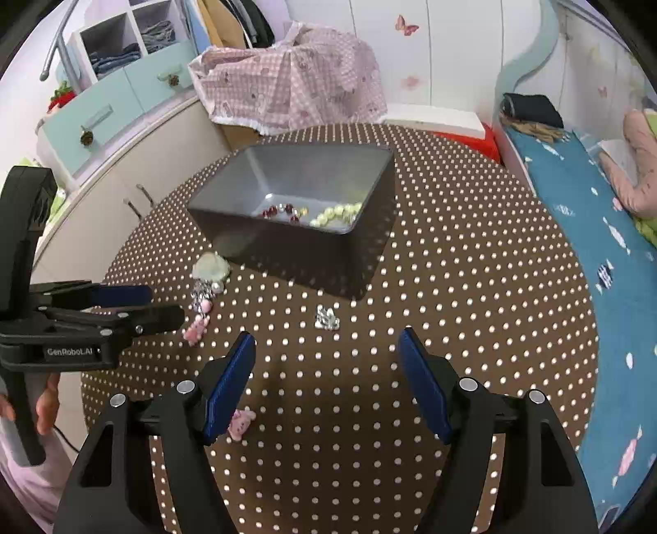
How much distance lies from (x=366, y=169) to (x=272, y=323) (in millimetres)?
141

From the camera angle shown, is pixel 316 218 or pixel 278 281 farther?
pixel 316 218

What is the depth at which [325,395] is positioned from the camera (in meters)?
0.143

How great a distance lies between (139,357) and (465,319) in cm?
27.5

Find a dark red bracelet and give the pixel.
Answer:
(285, 209)

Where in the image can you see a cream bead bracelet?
(337, 214)

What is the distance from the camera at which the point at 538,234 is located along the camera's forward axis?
0.571 feet

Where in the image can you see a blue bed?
(595,246)

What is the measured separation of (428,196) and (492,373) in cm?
17.1

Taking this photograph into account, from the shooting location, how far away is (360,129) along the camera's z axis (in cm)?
34.0

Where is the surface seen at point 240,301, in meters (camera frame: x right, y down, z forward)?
(-0.068, 0.023, 0.198)

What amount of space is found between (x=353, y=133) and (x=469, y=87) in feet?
4.131

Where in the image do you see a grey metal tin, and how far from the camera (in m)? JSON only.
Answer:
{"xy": [287, 246], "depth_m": 0.156}

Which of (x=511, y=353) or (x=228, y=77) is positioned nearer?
(x=511, y=353)

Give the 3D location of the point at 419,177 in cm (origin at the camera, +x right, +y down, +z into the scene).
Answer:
(10.3, -10.3, 24.7)

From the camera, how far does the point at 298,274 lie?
181 mm

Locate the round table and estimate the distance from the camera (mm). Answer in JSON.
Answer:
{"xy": [472, 287], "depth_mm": 164}

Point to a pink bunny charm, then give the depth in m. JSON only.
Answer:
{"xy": [196, 328], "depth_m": 0.183}

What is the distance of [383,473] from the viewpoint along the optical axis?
10.8cm

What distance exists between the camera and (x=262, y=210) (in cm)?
25.8

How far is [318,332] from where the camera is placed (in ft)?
0.558

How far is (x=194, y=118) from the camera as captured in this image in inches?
30.66

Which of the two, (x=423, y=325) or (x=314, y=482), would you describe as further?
(x=423, y=325)
